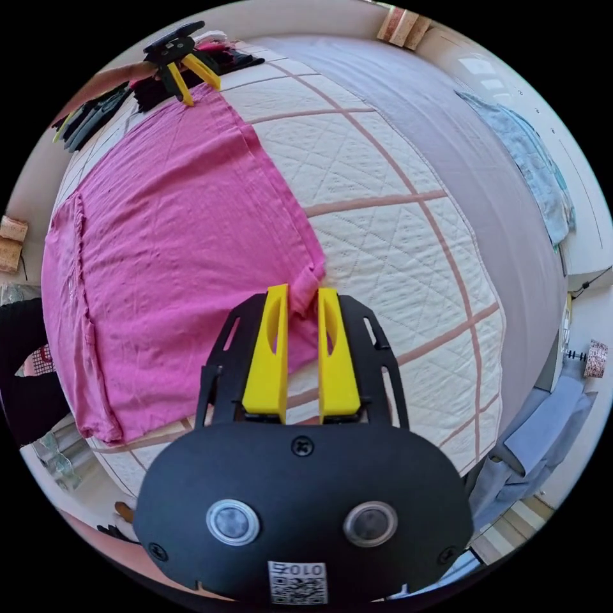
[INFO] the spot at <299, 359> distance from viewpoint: 12 cm
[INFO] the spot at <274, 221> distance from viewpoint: 12 cm
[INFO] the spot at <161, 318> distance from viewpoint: 11 cm
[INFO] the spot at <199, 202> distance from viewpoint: 12 cm
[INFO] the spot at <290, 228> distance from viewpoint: 12 cm
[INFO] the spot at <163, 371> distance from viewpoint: 12 cm
